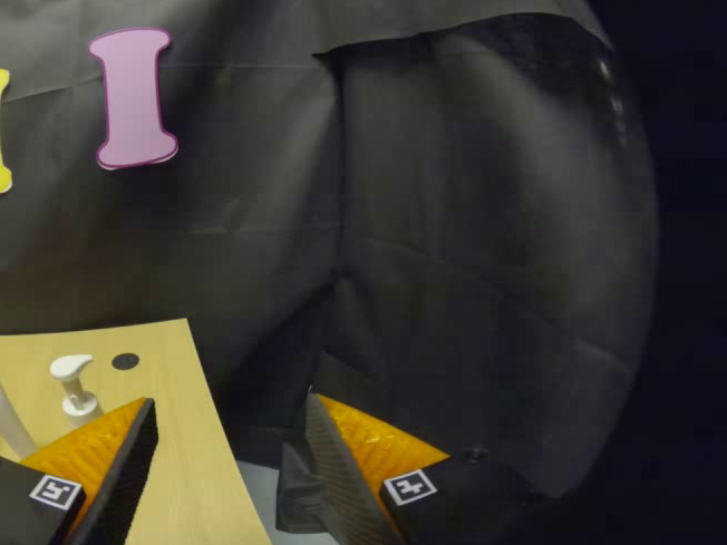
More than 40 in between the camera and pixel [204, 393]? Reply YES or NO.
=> NO
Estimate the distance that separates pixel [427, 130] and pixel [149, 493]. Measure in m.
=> 0.779
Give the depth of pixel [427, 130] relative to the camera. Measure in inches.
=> 24.4
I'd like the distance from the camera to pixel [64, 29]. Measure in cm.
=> 32.3
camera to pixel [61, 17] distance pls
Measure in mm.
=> 306
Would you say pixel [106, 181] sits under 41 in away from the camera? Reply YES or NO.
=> YES
